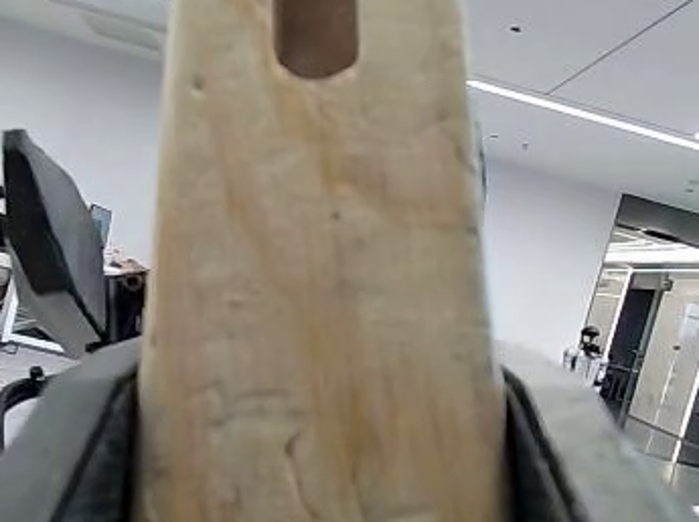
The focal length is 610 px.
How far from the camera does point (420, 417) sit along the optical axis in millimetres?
68

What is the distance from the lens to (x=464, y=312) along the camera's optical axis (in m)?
0.071

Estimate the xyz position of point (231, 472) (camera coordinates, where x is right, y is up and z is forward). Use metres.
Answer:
(-0.013, -0.023, 0.066)

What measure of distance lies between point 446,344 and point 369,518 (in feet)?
0.068

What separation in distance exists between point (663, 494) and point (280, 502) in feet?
0.124

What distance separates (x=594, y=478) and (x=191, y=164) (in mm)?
55

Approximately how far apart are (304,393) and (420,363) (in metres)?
0.013

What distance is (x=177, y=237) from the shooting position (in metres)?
0.071

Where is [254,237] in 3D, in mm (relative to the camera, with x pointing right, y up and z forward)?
(-11, 3, 71)

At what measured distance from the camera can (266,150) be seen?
0.241 feet

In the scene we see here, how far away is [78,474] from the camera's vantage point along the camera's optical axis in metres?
0.059

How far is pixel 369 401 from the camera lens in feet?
0.222

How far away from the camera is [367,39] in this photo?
7.8cm

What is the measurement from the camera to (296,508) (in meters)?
0.065

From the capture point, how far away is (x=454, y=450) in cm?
6.8

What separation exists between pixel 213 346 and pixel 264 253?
12mm

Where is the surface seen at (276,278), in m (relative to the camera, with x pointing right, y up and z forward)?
(-0.008, -0.002, 0.070)
